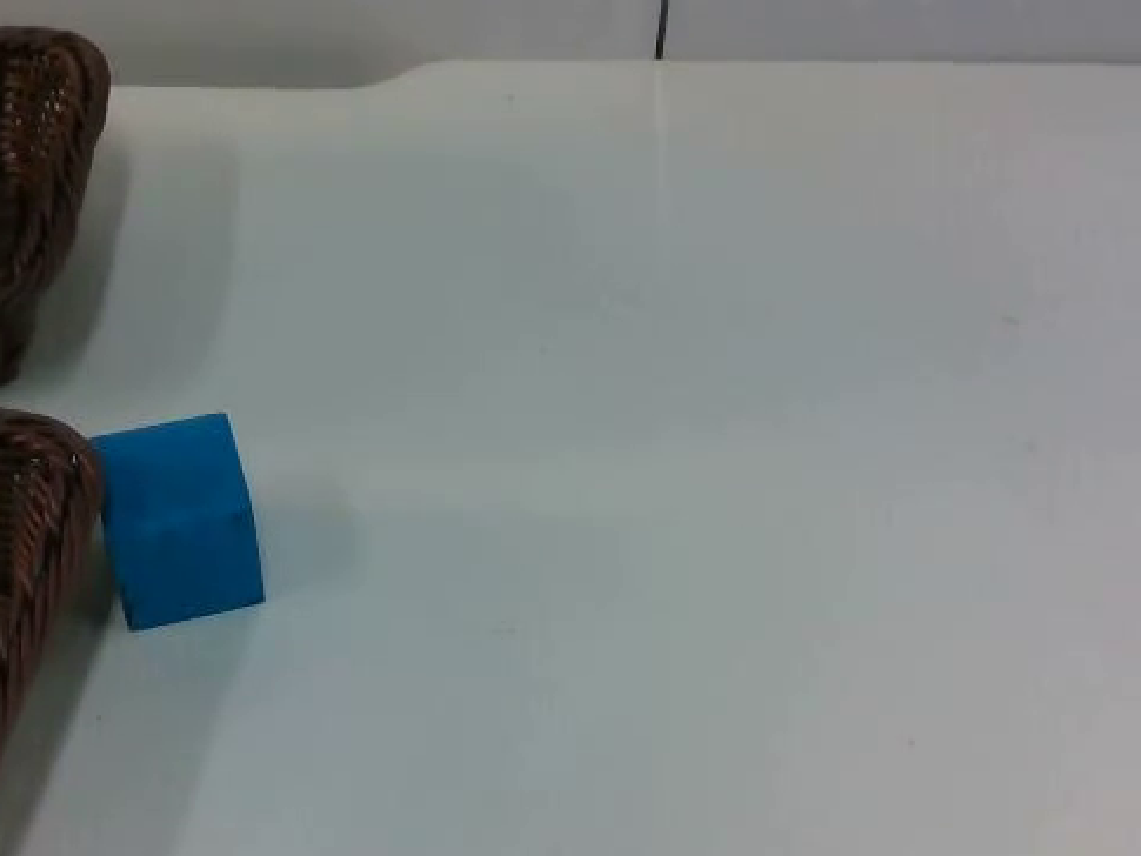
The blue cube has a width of 4.9 centimetres.
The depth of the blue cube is 46.6 centimetres.
